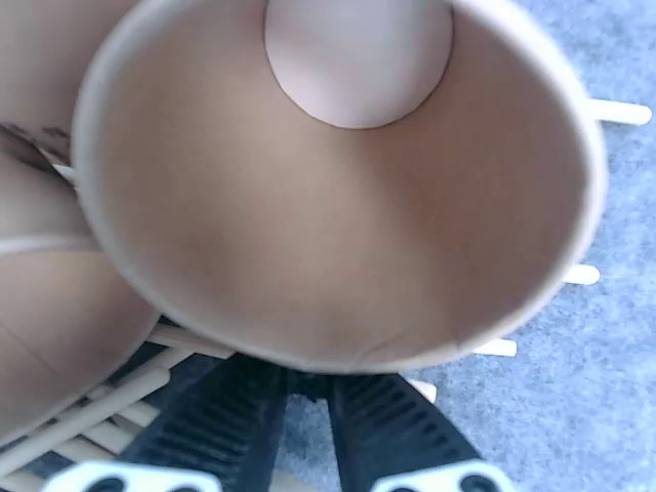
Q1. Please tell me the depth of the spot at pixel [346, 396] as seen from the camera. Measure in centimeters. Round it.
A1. 10

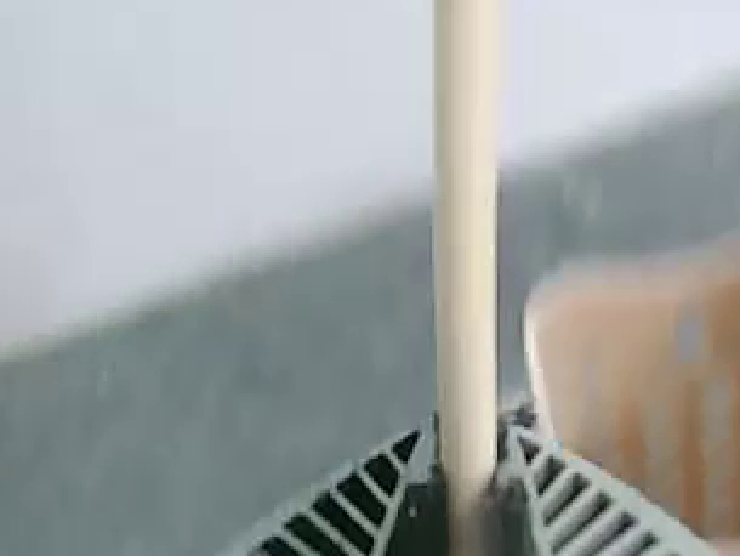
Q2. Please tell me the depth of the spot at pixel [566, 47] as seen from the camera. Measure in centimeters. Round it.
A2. 49

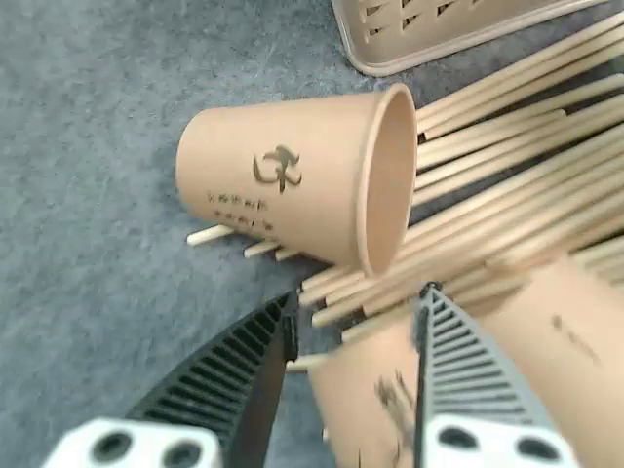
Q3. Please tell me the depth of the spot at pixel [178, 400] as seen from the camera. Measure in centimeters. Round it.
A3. 9

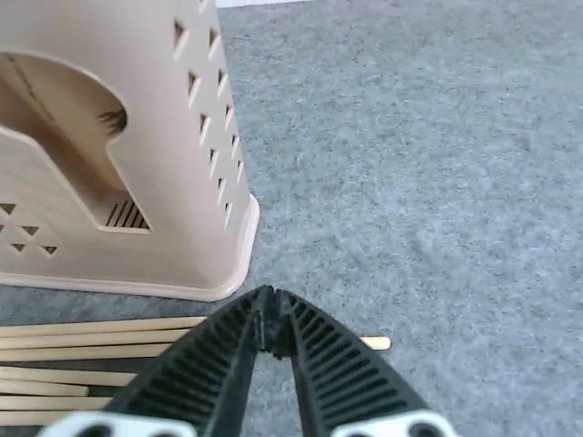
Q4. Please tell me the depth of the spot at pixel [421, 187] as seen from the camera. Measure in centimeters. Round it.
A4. 25

